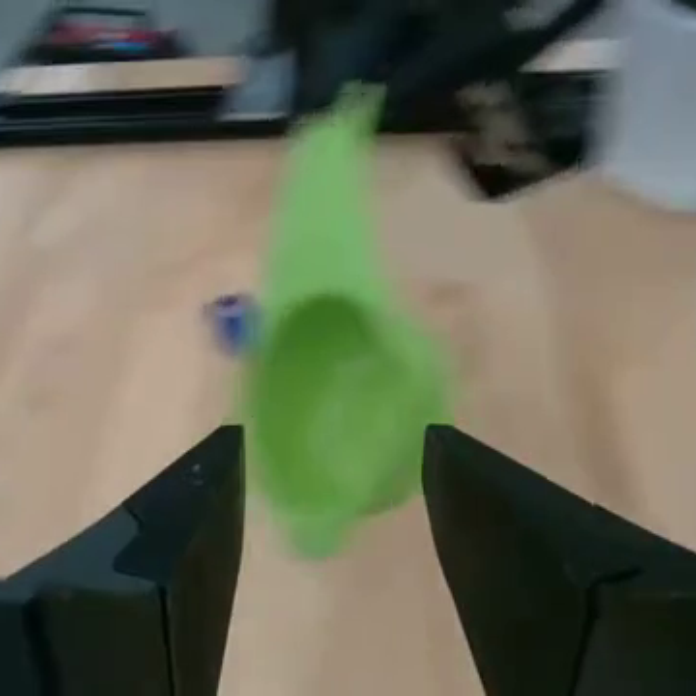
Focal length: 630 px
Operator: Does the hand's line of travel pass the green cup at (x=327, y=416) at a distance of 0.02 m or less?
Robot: yes
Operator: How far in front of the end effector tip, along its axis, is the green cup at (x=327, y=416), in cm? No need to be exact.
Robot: 4 cm more.
